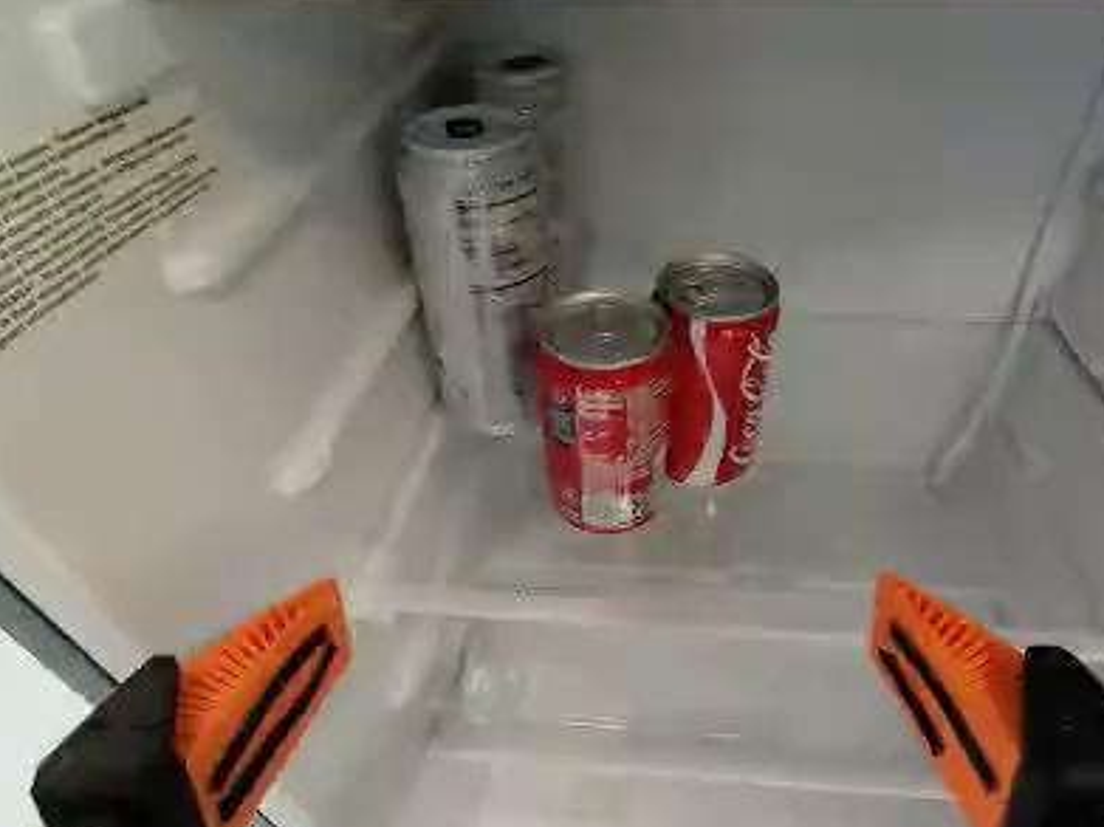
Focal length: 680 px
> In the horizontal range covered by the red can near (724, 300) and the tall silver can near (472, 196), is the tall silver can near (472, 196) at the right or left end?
Left.
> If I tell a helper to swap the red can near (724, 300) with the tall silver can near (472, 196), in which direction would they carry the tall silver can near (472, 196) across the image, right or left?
Right.
